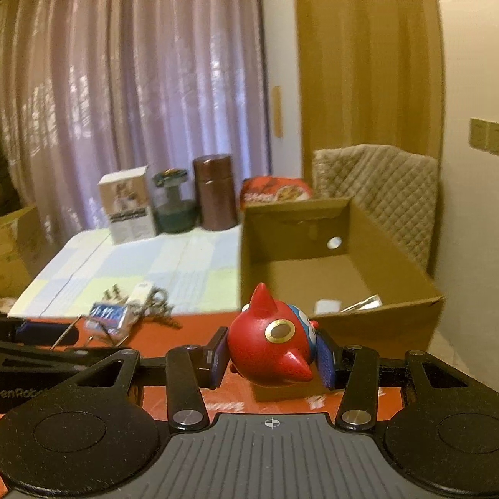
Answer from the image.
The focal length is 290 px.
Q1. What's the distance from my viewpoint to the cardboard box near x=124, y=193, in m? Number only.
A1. 0.665

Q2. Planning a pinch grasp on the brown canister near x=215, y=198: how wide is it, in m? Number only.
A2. 0.100

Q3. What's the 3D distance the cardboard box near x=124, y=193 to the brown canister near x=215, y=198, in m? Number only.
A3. 0.247

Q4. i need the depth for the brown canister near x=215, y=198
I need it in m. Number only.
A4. 0.720

